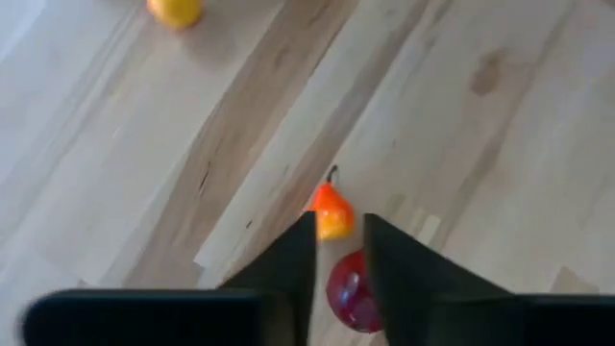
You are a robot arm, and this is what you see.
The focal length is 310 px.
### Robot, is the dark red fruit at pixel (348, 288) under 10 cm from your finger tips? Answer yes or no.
yes

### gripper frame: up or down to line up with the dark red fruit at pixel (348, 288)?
down

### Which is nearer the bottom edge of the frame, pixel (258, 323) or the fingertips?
pixel (258, 323)

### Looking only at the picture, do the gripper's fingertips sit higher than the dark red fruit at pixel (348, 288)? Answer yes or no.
yes

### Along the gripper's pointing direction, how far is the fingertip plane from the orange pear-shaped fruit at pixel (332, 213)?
~7.2 cm

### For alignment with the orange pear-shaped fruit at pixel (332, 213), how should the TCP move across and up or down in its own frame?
right 0.3 cm / down 3.0 cm

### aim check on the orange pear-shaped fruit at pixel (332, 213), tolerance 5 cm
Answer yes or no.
yes

